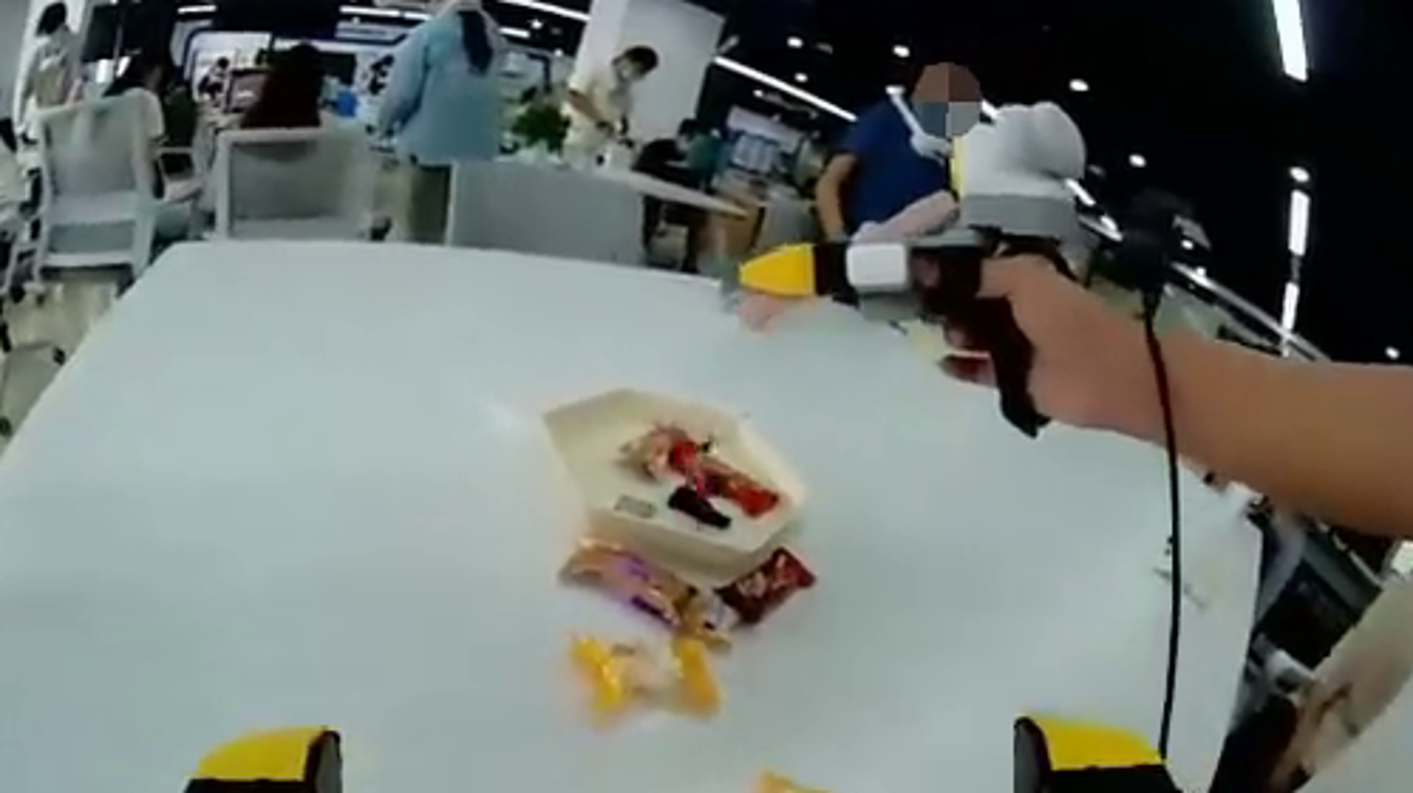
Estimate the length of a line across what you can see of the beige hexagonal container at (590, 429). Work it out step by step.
Physical size ≈ 20.0 cm
Opposite edges: (548, 424), (788, 531)
Size in the image = √((788 - 548)² + (531 - 424)²) = 263 px
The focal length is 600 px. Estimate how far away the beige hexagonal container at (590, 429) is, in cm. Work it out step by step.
Distance from the camera = focal length × physical size / size in the image = 600 × 20.0 / 263 = 45.6 cm
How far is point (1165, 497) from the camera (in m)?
0.946
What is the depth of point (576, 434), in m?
0.479
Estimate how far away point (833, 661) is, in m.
0.354
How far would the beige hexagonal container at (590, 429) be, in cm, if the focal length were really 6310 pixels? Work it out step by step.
Distance from the camera = focal length × physical size / size in the image = 6310 × 20.0 / 263 = 479.8 cm
